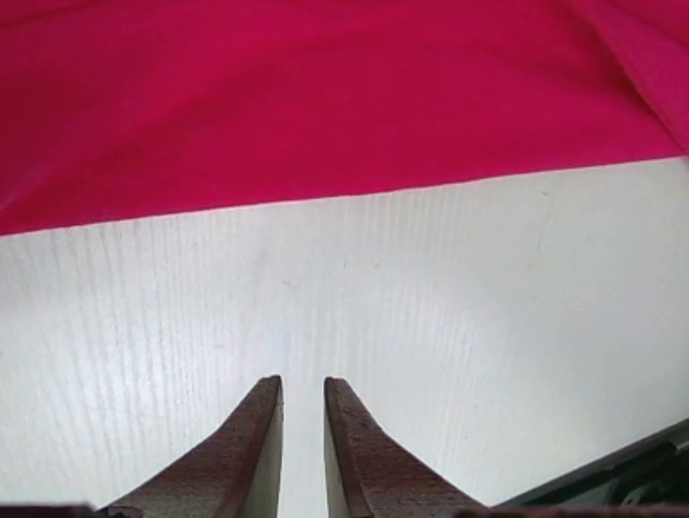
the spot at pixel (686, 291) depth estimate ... 40cm
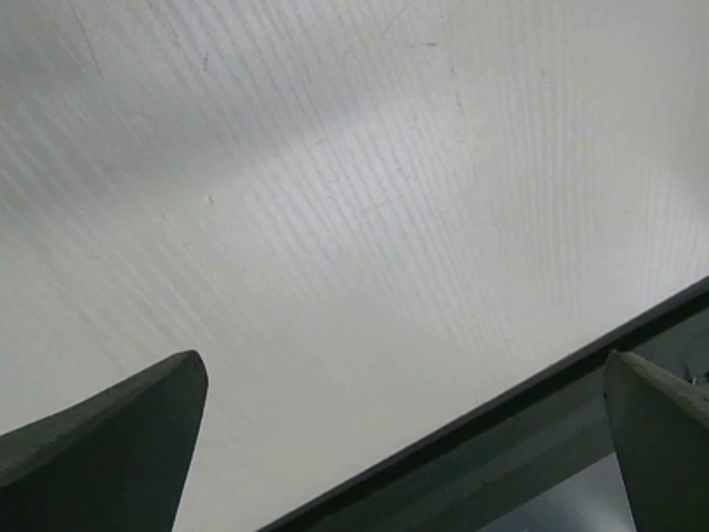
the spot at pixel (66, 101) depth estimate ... 18cm
